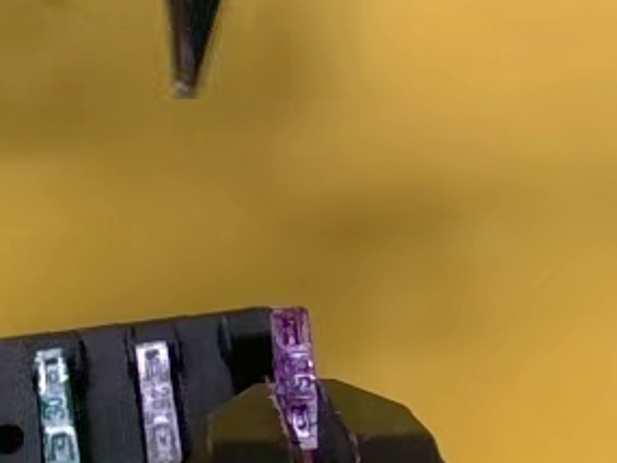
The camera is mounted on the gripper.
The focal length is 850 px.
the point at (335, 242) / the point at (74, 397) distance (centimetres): 7
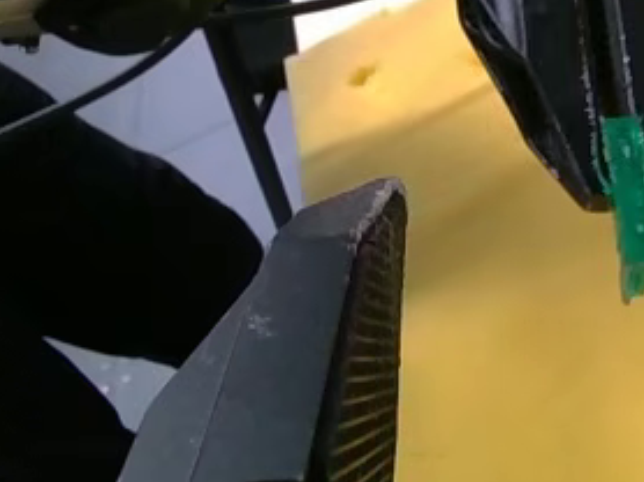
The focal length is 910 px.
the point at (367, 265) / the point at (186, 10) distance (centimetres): 25
